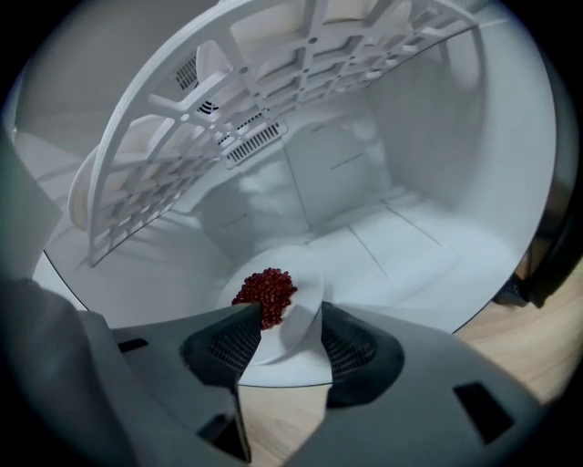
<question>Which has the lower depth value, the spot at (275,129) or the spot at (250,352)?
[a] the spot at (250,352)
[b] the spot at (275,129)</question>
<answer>a</answer>
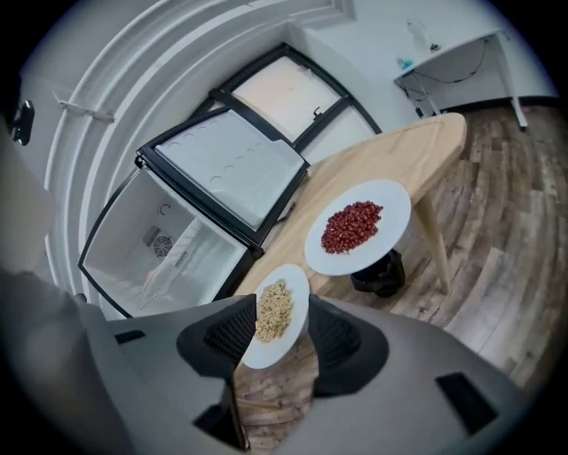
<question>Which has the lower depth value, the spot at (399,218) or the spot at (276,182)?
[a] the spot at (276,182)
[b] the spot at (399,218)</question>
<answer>b</answer>
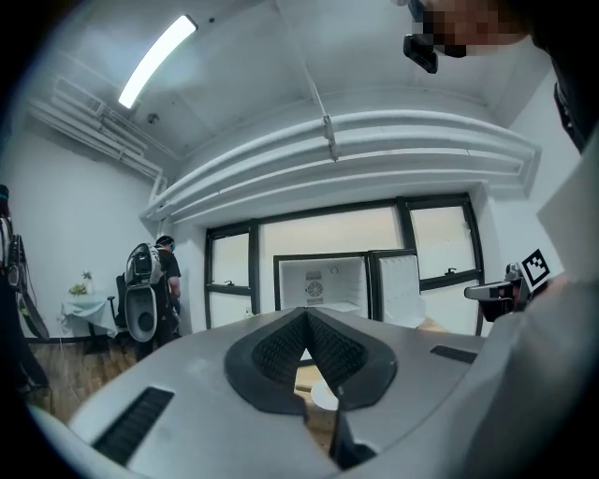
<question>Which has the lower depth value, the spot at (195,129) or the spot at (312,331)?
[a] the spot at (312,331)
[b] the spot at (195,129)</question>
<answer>a</answer>
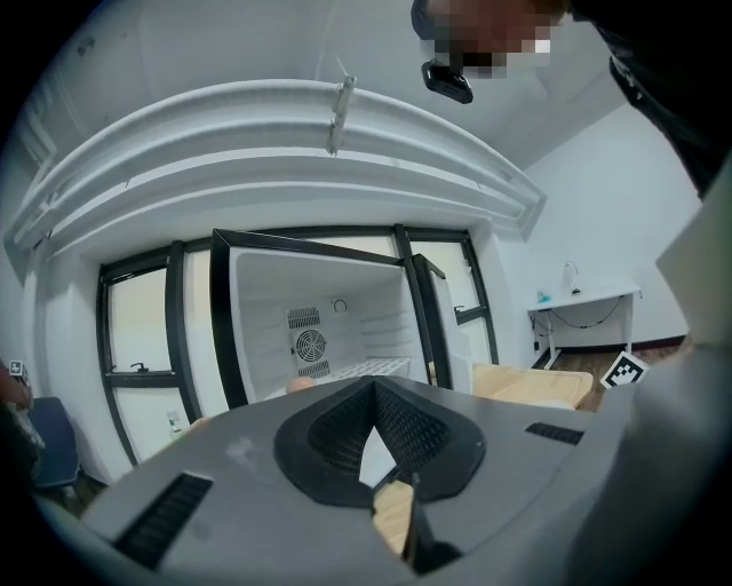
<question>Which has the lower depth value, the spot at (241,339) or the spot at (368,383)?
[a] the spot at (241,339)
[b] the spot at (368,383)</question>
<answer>b</answer>
